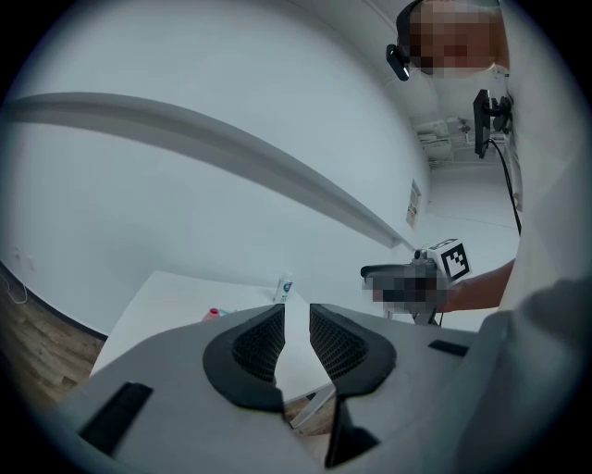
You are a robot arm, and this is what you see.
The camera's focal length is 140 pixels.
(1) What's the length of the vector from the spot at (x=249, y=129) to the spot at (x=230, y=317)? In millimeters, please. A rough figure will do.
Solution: 723 mm
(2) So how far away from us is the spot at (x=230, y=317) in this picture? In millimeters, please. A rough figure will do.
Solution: 84 mm
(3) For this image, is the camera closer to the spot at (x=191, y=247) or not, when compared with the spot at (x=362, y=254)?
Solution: yes
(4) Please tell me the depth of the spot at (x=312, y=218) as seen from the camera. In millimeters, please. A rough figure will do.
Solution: 951 mm
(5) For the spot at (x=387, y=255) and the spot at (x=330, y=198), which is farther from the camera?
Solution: the spot at (x=387, y=255)
